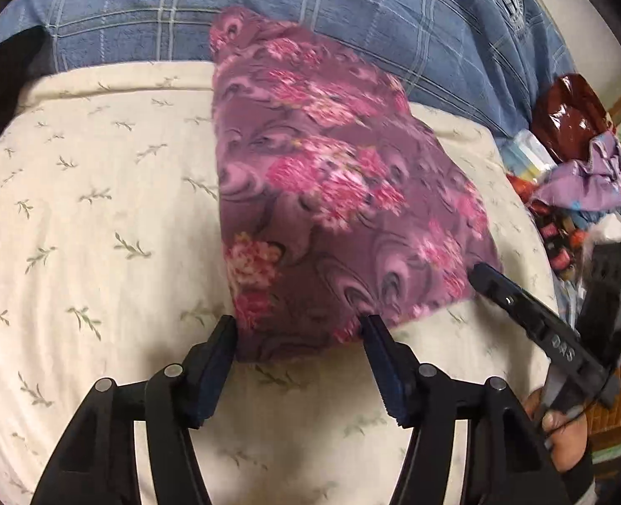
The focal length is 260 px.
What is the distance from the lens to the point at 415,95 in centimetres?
27.6

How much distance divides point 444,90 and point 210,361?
0.404 m

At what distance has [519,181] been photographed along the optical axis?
364 millimetres

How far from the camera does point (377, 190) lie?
13.6 cm

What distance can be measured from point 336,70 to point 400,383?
24.4cm

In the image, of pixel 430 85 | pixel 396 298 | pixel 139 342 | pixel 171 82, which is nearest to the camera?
pixel 139 342

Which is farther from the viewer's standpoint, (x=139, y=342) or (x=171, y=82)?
(x=171, y=82)

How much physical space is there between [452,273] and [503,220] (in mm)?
178

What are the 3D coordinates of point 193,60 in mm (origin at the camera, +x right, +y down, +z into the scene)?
(-120, -200, 189)

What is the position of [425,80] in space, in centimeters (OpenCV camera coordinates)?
(15.3, -23.1, 25.9)

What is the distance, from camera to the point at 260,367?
102mm

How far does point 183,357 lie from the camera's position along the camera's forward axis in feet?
0.301

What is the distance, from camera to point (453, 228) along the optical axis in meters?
0.158

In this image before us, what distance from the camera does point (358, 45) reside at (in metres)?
0.214

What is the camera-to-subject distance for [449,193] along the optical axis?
166 millimetres

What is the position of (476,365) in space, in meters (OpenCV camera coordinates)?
(0.118, 0.079, 0.140)

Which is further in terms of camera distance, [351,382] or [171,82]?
[171,82]

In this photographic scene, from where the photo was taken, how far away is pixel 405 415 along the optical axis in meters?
0.059

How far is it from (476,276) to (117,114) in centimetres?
30.6

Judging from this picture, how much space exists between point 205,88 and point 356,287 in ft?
0.730

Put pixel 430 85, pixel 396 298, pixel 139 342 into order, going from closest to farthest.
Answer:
1. pixel 139 342
2. pixel 396 298
3. pixel 430 85

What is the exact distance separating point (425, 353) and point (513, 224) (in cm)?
24.4

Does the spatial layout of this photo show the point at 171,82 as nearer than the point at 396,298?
No
